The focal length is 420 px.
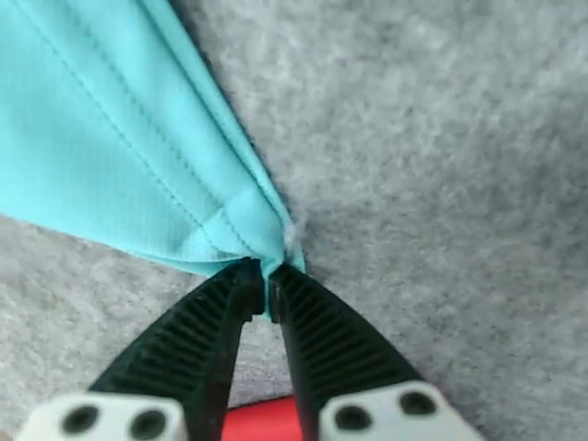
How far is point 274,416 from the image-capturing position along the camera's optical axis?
0.166m

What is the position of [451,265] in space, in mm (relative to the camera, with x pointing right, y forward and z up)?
(44, 114, -14)

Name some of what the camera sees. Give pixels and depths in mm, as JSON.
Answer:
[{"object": "teal shirt", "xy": [111, 138], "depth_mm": 105}]

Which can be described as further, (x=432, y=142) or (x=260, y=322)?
(x=260, y=322)

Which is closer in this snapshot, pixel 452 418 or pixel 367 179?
pixel 452 418

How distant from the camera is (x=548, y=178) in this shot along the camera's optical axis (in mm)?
95

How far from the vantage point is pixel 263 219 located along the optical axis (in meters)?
0.112

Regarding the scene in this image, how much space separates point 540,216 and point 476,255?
0.018 metres

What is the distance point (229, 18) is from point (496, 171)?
6.8cm

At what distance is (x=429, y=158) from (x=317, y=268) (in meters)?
0.046

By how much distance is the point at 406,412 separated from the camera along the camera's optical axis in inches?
2.98

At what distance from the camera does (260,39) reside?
0.087 metres

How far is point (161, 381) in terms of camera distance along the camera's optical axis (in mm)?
84

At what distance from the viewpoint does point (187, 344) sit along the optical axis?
0.307 ft

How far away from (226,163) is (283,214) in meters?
0.020

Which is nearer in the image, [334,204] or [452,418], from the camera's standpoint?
[452,418]

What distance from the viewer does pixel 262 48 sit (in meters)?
0.088

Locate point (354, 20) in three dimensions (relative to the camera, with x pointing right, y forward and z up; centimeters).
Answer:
(1.3, 8.2, 3.8)
